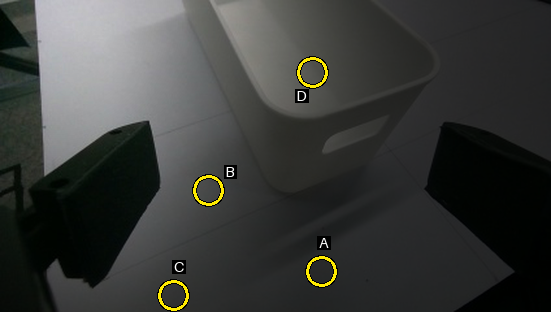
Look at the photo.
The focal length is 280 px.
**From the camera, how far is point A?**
about 17.7 centimeters

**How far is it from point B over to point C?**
about 7.0 centimeters

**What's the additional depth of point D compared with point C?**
about 10.1 centimeters

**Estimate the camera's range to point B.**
about 20.4 centimeters

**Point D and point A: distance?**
about 17.7 centimeters

